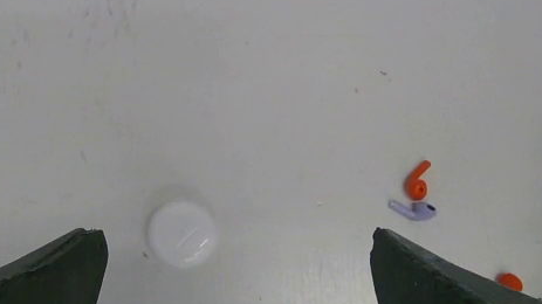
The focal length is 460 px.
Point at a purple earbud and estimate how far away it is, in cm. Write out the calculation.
Location: (419, 211)
Edge pixels: (393, 210), (435, 211)
Size in pixels = √((435 − 393)² + (211 − 210)²) = 42 px
Actual size ≈ 2.9 cm
Depth = focal length × actual size / size in pixels = 460 × 2.9 / 42 = 31.8 cm
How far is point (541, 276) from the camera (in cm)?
33.9
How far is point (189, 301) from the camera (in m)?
0.33
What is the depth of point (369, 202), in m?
0.35
